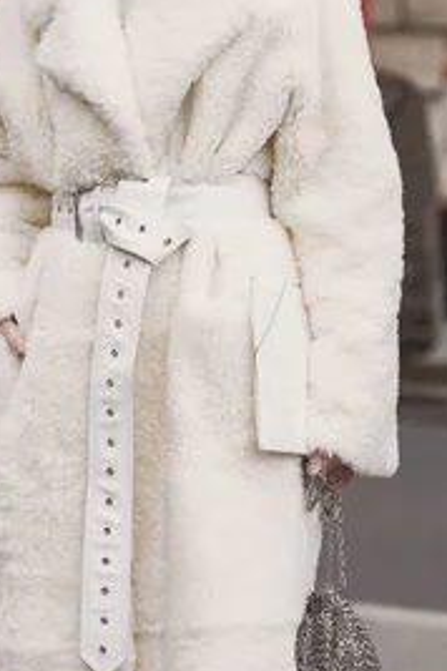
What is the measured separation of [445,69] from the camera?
2172cm

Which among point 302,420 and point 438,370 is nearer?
point 302,420

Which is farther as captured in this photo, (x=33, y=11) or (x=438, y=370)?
(x=438, y=370)

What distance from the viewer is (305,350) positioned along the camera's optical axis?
4560 millimetres

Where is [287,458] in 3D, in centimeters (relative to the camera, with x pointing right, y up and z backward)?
(8, -16, -456)

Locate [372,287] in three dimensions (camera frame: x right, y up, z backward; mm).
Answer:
(194, 62, -4562)

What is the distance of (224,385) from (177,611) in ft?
0.98

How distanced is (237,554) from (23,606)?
0.30 meters

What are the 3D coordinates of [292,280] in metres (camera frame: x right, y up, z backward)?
(0.09, 0.07, -4.59)

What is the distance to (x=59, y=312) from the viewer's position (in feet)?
15.0

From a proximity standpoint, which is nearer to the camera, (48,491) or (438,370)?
(48,491)

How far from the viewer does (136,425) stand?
15.0ft

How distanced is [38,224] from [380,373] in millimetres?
526

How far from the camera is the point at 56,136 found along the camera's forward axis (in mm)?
4630

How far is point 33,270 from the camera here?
4.65m

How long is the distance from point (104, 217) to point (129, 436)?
29 centimetres

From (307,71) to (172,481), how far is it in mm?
563

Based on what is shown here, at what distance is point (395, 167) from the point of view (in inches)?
183

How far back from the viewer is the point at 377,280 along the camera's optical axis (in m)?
4.57

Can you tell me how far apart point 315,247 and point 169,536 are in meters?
0.42

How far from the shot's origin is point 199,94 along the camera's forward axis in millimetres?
4593
